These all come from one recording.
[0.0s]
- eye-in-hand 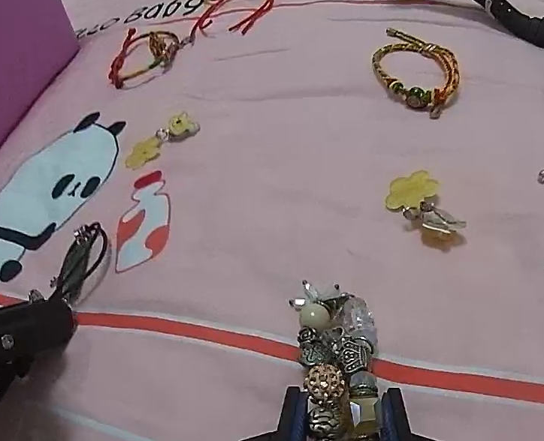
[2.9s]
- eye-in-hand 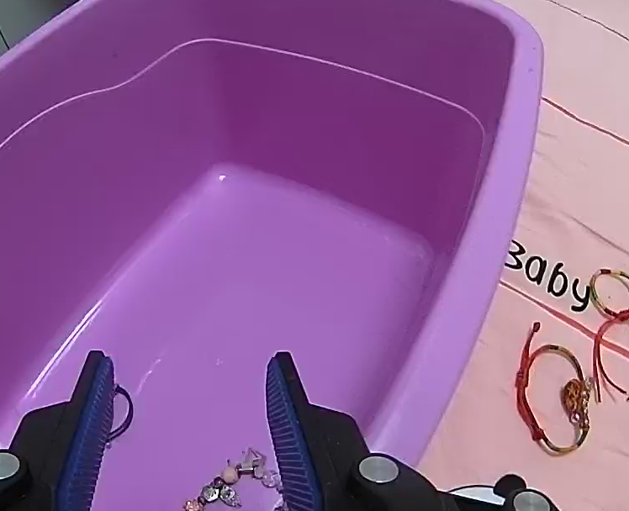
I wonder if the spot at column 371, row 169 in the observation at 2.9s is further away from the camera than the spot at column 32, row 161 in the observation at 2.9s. Yes
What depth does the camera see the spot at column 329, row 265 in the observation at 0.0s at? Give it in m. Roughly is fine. 0.16 m
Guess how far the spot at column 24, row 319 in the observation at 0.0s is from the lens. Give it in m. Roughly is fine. 0.15 m
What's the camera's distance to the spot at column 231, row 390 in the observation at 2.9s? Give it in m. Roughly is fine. 0.31 m
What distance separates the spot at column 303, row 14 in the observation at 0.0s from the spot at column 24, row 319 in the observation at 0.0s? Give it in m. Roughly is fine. 0.25 m
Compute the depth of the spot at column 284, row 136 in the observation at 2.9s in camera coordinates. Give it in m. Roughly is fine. 0.37 m
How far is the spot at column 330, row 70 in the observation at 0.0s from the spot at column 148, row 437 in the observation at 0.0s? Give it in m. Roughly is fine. 0.19 m
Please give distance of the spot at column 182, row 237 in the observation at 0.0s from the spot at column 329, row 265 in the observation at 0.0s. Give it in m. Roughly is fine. 0.06 m
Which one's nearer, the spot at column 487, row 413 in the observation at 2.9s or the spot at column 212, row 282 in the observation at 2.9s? The spot at column 487, row 413 in the observation at 2.9s
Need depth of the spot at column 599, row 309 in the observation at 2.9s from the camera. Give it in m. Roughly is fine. 0.34 m
